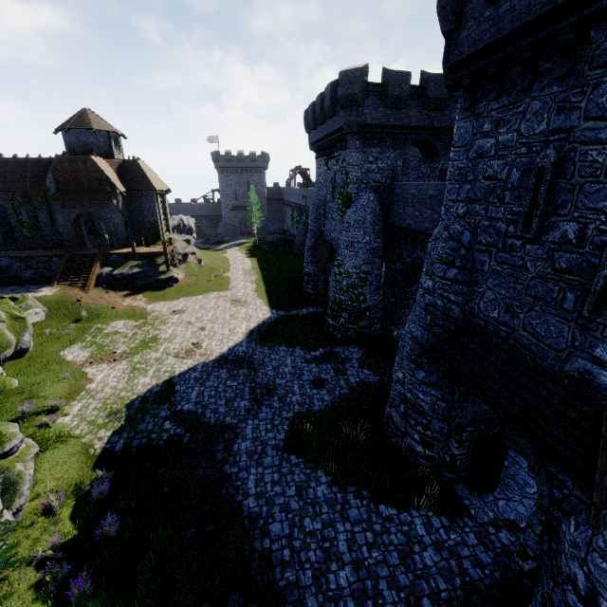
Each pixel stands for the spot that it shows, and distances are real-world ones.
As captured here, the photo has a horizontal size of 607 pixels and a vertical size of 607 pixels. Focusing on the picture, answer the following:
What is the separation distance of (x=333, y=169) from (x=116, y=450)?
22.1 metres

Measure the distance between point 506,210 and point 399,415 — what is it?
8.93m

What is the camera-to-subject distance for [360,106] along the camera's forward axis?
59.5 ft

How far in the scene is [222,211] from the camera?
6681 centimetres

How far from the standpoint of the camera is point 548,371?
765 centimetres

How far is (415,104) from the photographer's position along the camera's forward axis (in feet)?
61.6

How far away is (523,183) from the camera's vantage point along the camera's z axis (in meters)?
7.96

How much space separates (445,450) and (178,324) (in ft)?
66.6

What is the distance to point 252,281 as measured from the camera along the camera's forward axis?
117 ft

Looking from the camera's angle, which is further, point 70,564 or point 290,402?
point 290,402

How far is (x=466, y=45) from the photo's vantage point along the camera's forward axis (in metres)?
8.87

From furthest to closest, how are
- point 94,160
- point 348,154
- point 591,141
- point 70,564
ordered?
point 94,160
point 348,154
point 70,564
point 591,141

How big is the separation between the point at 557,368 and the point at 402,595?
7.59 m

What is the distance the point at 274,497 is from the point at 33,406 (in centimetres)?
1218

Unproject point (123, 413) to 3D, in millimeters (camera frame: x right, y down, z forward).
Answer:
(-8790, 5404, 14844)

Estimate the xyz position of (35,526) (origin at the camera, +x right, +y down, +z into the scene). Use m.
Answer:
(-8.45, 7.04, 9.57)

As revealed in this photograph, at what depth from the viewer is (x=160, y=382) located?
17.2 m

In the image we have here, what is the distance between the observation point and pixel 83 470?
480 inches

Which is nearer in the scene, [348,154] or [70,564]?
[70,564]

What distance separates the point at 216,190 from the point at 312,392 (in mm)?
62700

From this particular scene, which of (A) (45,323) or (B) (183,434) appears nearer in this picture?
(B) (183,434)

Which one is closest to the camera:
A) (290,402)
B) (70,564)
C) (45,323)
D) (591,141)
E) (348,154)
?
(591,141)

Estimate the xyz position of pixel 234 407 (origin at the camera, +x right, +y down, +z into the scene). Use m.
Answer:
(-3.56, 5.38, 15.71)
